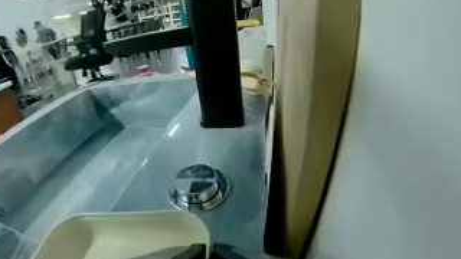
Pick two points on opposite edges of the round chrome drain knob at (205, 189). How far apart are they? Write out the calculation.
Physical size ≈ 4.5 cm
Opposite edges: (175, 179), (225, 196)
Size in pixels = sqrt((225 - 175)^2 + (196 - 179)^2) = 53 px
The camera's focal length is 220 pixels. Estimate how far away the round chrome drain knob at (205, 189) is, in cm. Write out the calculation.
Depth = focal length * physical size / size in pixels = 220 * 4.5 / 53 = 18.7 cm
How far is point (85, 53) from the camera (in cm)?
222.3
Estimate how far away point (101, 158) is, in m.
0.47
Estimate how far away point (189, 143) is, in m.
0.25
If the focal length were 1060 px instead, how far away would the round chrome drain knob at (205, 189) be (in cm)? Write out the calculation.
Depth = focal length * physical size / size in pixels = 1060 * 4.5 / 53 = 90.0 cm
